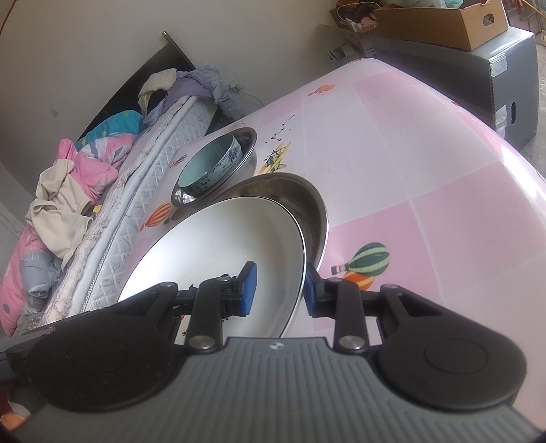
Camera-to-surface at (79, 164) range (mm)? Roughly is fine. 890 mm from the camera.
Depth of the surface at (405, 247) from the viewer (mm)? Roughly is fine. Maybe 181 mm.
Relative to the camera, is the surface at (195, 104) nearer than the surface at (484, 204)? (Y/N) N
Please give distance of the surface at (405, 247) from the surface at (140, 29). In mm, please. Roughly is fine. roughly 2085 mm
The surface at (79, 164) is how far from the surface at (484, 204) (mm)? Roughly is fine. Approximately 1302 mm.
